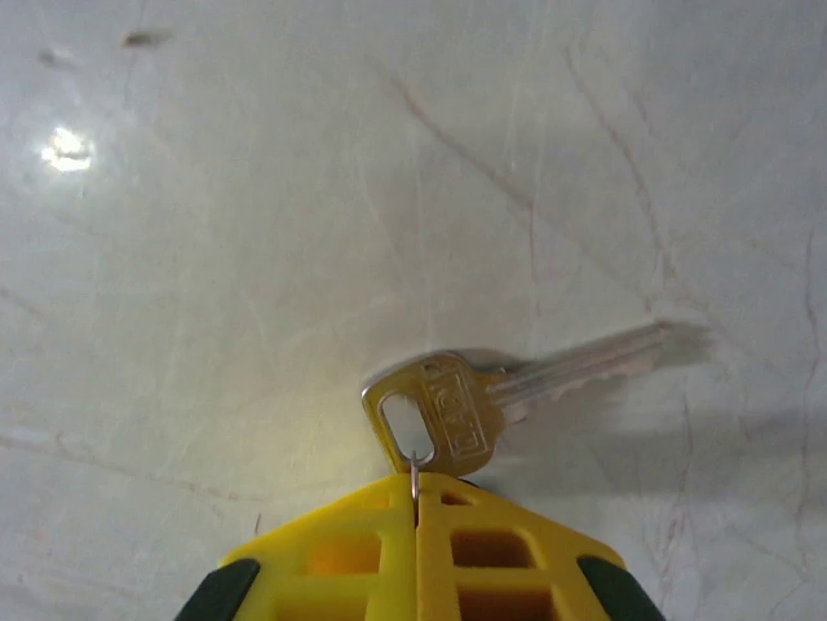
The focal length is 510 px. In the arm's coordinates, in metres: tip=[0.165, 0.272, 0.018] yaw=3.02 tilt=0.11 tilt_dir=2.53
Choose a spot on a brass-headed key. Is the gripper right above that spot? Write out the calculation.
Brass-headed key: pixel (445, 414)
Spot straight below the gripper: (411, 470)
Offset right in the picture ≈ 0.006 m
Offset up in the picture ≈ 0.016 m
Picture right, in the arm's axes = (cos(yaw), sin(yaw)) = (cos(3.02), sin(3.02)) = (-0.993, 0.121)
Picture up, in the arm's axes = (-sin(yaw), cos(yaw)) = (-0.121, -0.993)
Move = offset right × picture right + offset up × picture up = 0.006 × (-0.993, 0.121) + 0.016 × (-0.121, -0.993) = (-0.008, -0.015) m
Target = tip + move = (0.165, 0.272) + (-0.008, -0.015) = (0.157, 0.257) m
Distance to move = √((-0.008)² + (-0.015)²) = 0.017 m
Lined up (within 0.02 m)? 0.017 < 0.02, so yes
